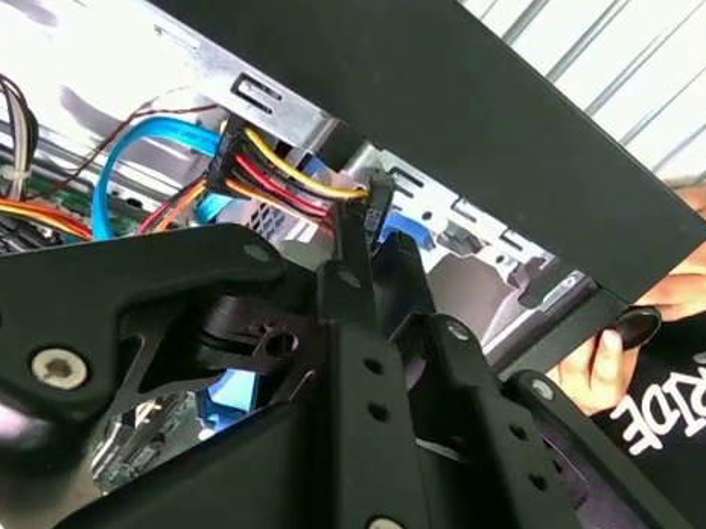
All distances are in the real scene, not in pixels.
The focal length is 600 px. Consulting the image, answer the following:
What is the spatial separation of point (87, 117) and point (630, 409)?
21.61 inches

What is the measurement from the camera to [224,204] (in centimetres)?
26.3

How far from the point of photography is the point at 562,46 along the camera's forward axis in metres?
0.345

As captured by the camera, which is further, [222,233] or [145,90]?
[145,90]

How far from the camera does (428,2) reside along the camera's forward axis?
13.2 centimetres

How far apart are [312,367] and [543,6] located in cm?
29.6

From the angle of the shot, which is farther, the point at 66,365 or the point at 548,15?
the point at 548,15

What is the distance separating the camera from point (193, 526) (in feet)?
0.206

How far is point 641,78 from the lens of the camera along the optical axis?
0.368 m

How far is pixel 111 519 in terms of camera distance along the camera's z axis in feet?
0.194

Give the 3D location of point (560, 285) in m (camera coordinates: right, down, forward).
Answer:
(0.070, 0.007, 0.208)

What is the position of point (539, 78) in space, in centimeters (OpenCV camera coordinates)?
(4.5, -4.5, 15.0)

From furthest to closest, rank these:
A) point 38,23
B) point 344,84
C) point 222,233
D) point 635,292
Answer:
point 38,23, point 635,292, point 344,84, point 222,233

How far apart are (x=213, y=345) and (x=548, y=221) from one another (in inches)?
4.41

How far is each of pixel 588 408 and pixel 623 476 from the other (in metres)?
0.434

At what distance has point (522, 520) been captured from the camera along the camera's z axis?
77 millimetres

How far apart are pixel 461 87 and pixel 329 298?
0.065m

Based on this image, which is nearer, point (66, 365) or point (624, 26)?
point (66, 365)

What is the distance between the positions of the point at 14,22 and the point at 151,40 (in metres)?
0.193

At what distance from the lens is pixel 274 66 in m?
0.134

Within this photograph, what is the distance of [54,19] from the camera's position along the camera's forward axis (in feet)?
0.892

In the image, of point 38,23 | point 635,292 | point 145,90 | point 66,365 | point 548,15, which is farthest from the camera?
point 548,15

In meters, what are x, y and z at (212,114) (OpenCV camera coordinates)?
(-0.072, -0.076, 0.306)
